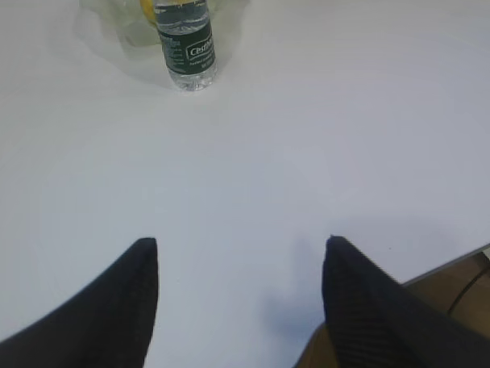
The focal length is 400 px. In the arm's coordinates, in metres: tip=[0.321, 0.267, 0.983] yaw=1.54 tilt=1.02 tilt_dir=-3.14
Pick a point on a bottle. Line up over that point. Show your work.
Bottle: pixel (182, 18)
Spot straight below the gripper: below the image
Offset right in the image ≈ -0.064 m
Offset up in the image ≈ 0.326 m
Image right, in the arm's axes = (cos(yaw), sin(yaw)) = (cos(1.54), sin(1.54)) = (0.031, 1.000)
Image up, in the arm's axes = (-sin(yaw), cos(yaw)) = (-1.000, 0.031)
Move = offset right · image right + offset up · image up = -0.064 · (0.031, 1.000) + 0.326 · (-1.000, 0.031) = (-0.328, -0.054) m
Target = tip + move = (0.321, 0.267) + (-0.328, -0.054) = (-0.007, 0.213) m
Distance to move = √((-0.328)² + (-0.054)²) = 0.332 m
Lined up before moving (within 0.02 m)? 0.332 ≥ 0.02, so no
